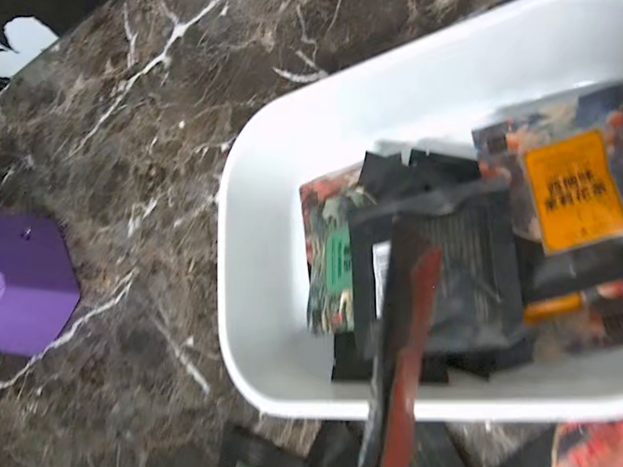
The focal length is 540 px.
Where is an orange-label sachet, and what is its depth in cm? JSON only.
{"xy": [578, 187], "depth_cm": 25.5}
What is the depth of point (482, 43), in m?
0.26
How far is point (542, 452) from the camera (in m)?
0.27
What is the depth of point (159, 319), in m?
0.44
